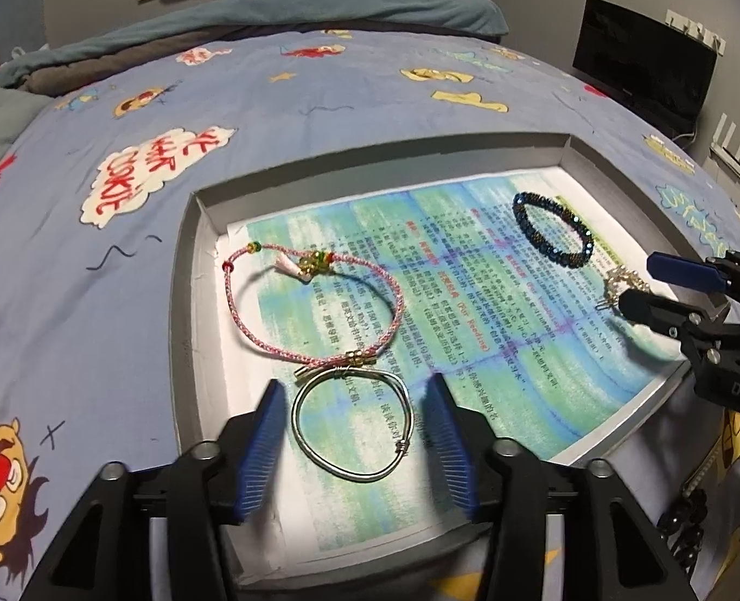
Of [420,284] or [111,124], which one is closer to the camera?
[420,284]

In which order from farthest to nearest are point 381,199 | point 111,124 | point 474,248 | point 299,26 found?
point 299,26
point 111,124
point 381,199
point 474,248

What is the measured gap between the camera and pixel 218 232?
185 mm

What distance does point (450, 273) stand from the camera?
171 millimetres

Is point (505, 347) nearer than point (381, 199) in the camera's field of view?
Yes

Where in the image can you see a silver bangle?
(303, 434)

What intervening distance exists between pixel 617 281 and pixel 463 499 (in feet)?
0.59

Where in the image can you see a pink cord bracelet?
(396,304)

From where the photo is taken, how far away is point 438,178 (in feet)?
0.71

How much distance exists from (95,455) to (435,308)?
6.89 inches

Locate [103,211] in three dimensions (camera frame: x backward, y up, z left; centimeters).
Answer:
(-19.5, 7.1, 20.9)

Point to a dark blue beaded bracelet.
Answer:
[529,228]

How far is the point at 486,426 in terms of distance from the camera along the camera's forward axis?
0.286 ft

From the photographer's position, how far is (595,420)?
0.12 metres

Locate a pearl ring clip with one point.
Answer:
(623, 284)

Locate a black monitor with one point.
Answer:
(640, 63)

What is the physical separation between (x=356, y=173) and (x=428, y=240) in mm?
62

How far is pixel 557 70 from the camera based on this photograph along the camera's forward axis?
2.275ft

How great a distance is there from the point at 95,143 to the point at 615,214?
0.57m

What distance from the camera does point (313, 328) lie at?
0.487ft

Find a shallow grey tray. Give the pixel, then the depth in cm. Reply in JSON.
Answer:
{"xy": [187, 292], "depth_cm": 13.4}

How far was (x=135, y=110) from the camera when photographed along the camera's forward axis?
1.139ft

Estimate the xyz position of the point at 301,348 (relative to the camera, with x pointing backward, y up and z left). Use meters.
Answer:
(-0.142, -0.021, 0.030)
